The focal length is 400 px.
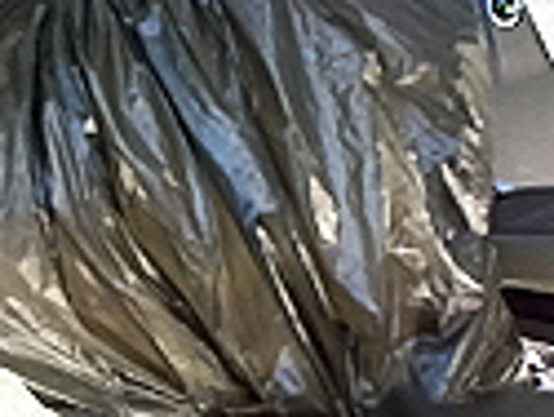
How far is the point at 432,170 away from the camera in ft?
0.441

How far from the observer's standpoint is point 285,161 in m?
0.125

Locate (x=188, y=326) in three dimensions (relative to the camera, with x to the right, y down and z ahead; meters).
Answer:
(-0.029, 0.038, 0.130)

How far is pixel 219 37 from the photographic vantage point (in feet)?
0.432

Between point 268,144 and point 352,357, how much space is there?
0.073 metres

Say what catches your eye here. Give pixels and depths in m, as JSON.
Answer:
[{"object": "black trash bag", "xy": [219, 210], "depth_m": 0.126}]

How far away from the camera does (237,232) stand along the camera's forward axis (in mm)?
126

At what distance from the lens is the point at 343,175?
4.83 inches

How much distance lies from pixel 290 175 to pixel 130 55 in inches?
2.62

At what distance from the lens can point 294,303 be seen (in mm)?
126

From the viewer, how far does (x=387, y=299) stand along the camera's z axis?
124 mm

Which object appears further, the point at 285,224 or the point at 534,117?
the point at 534,117

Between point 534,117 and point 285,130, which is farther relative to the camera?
point 534,117

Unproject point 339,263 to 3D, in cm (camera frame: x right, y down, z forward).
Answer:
(1.9, 1.7, 12.3)

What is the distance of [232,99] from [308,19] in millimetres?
35

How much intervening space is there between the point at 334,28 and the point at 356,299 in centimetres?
8.5

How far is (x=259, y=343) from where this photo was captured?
126 mm
